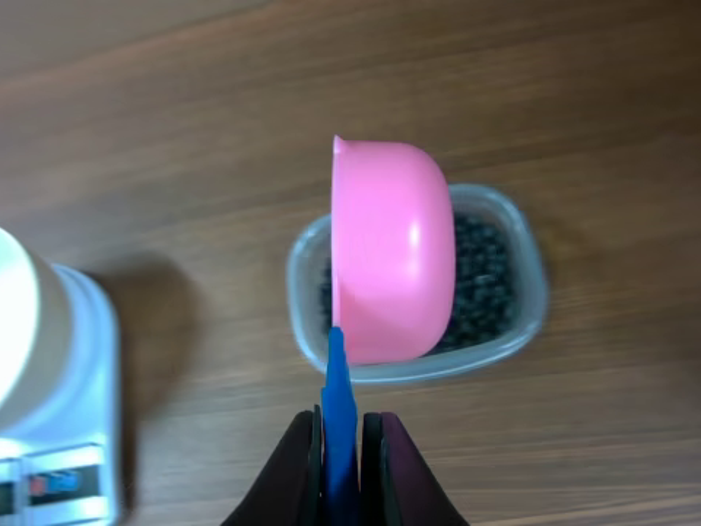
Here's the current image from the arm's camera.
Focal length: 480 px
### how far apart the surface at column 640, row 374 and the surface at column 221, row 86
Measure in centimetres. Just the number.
44.5

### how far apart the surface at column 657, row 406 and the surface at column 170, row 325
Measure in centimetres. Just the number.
37.8

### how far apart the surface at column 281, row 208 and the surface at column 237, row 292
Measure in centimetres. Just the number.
8.4

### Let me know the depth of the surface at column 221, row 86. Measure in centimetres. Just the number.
47.6

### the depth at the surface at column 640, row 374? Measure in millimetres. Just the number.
330

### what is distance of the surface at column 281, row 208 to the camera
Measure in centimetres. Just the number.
42.1

